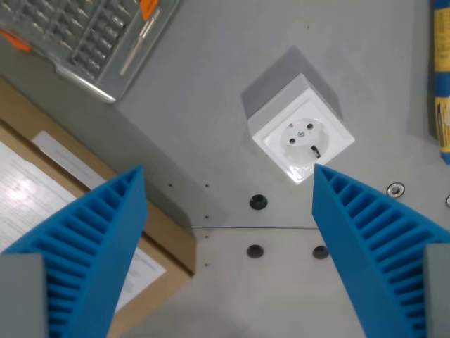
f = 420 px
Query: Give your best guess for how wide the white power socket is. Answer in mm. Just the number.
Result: 62
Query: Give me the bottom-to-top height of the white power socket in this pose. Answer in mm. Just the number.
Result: 48
